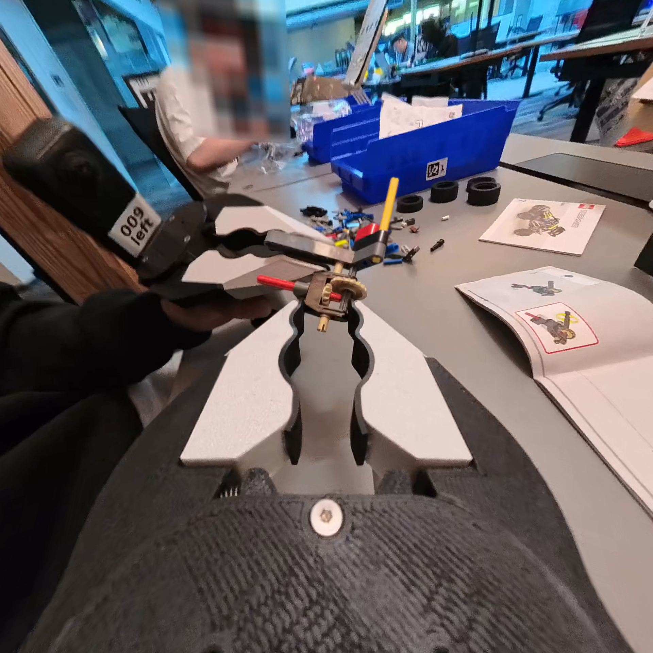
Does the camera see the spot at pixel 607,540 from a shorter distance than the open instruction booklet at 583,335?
yes
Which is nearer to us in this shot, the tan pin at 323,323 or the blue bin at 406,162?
the tan pin
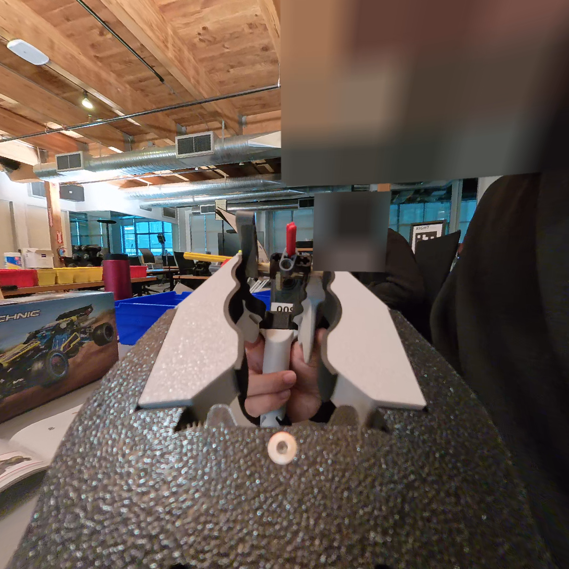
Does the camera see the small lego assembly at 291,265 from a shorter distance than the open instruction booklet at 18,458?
yes
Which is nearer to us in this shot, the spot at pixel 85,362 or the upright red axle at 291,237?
the upright red axle at 291,237
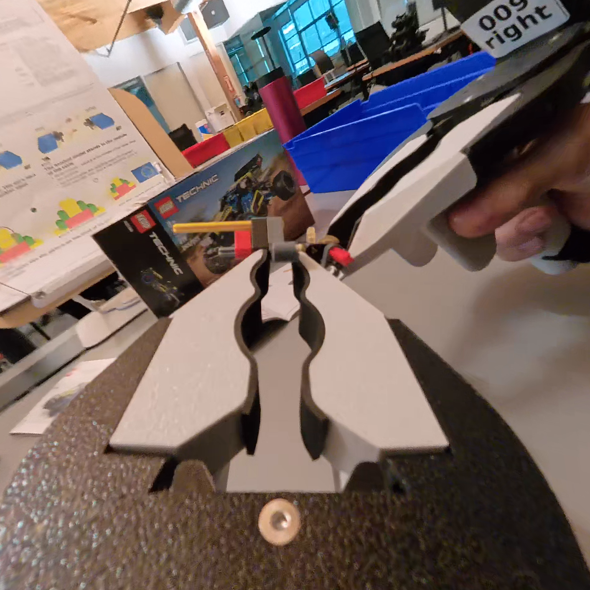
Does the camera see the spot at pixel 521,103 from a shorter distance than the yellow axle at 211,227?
yes
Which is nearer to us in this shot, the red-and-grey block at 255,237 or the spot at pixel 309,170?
the red-and-grey block at 255,237
